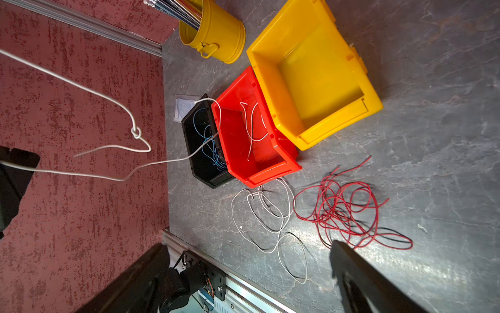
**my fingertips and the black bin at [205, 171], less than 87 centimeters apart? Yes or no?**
yes

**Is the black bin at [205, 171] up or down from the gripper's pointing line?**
down

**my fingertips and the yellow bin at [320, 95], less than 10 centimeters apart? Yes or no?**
no

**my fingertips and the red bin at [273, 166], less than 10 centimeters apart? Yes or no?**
no

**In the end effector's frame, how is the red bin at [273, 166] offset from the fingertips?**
4.5 centimeters to the right, 7.2 centimeters down and 20.8 centimeters forward

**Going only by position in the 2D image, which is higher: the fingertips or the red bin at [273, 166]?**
the red bin at [273, 166]

